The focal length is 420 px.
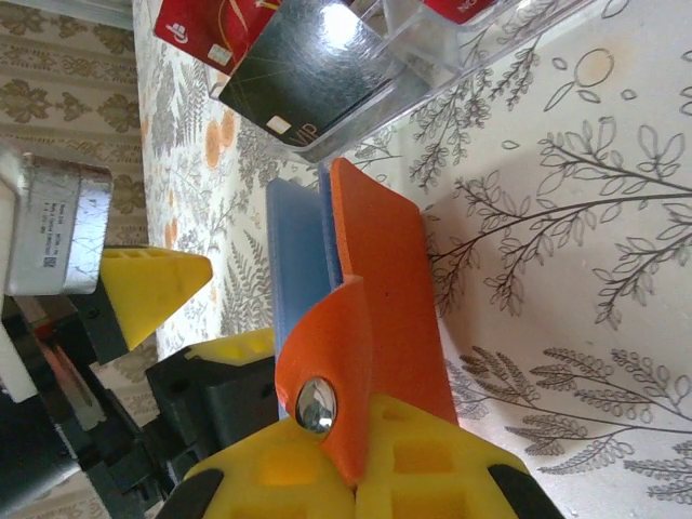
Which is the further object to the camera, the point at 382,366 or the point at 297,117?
the point at 297,117

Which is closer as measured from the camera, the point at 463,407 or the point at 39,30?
the point at 463,407

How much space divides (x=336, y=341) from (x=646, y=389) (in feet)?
0.256

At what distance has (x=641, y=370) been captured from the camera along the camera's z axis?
0.098 meters

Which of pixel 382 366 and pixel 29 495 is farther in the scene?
pixel 29 495

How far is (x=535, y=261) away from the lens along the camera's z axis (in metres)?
0.119

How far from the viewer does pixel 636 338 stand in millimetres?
99

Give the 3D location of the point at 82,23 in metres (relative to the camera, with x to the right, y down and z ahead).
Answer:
(-0.450, -0.399, 0.705)

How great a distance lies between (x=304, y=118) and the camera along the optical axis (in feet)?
0.598

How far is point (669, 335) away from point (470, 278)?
0.057m

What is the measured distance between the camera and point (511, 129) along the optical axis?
0.405 feet

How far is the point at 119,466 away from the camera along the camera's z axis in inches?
5.31

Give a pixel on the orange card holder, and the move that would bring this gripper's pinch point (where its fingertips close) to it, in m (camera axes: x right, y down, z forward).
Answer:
(378,281), offset (0.006, -0.030, 0.015)

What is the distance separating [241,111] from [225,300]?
0.653ft

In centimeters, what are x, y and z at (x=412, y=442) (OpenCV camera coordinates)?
(1.1, 3.1, 7.1)

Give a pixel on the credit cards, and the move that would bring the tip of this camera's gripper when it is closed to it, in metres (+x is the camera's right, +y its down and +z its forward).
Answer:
(207, 27), offset (-0.058, -0.129, 0.075)

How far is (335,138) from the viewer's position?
0.189 meters

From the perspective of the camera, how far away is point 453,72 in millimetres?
137

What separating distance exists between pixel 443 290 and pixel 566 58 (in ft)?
0.258

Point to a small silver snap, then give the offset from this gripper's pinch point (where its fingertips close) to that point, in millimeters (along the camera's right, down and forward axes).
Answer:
[317,406], offset (-6, -12, -25)
